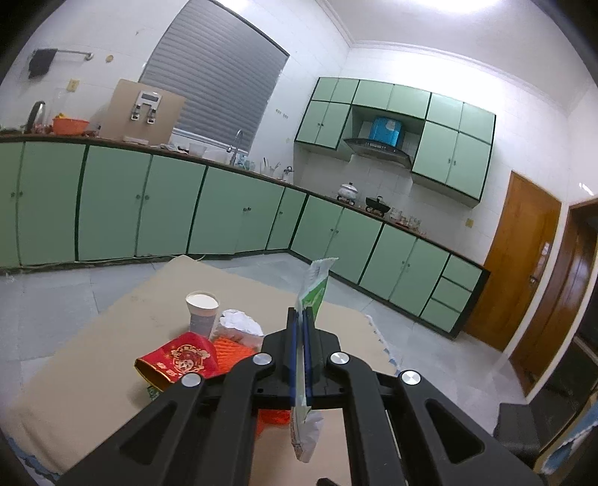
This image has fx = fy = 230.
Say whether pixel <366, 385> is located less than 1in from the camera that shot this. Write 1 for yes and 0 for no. 0
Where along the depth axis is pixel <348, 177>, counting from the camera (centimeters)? It's about 277.7cm away.
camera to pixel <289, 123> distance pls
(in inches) Maybe 98.5in.
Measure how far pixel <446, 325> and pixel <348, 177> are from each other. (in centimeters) About 209.1cm apart.
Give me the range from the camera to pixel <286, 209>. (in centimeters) The depth is 236.4cm.
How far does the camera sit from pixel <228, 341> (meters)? Somewhere near 0.301m.
